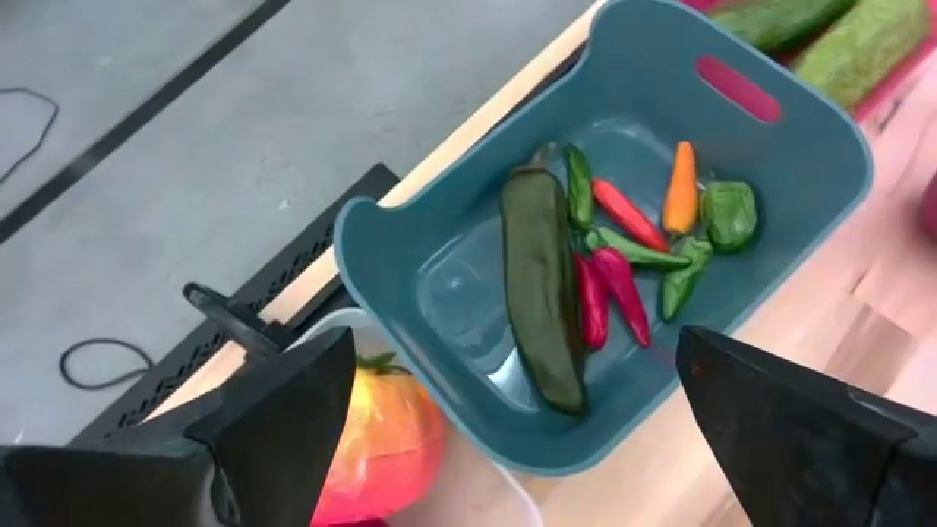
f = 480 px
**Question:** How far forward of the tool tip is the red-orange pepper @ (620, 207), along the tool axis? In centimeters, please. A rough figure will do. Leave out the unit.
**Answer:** 16

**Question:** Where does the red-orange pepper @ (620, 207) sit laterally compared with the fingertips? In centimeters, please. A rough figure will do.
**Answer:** 7 to the right

